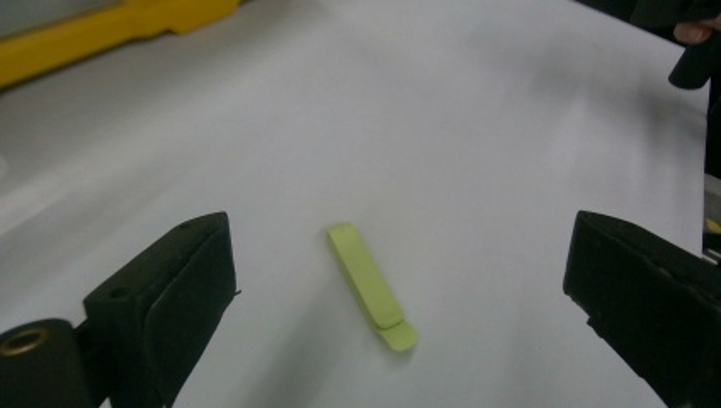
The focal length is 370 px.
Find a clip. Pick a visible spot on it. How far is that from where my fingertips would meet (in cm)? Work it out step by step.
Where the fingertips would meet: at (392, 228), depth: about 11.4 cm
Clip: at (369, 283), depth: about 16.5 cm
Ahead = object depth - fingertip depth = 16.5 - 11.4 = 5.1 cm
Right of the fingertips: about -0.6 cm
Down from the fingertips: about 2.8 cm
Total distance = sqrt(ahead^2 + right^2 + down^2) = sqrt(5.1^2 + (-0.6)^2 + 2.8^2) = 5.8 cm
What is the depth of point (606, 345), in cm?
18.0
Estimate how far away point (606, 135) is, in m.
0.281
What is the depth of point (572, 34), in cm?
36.9
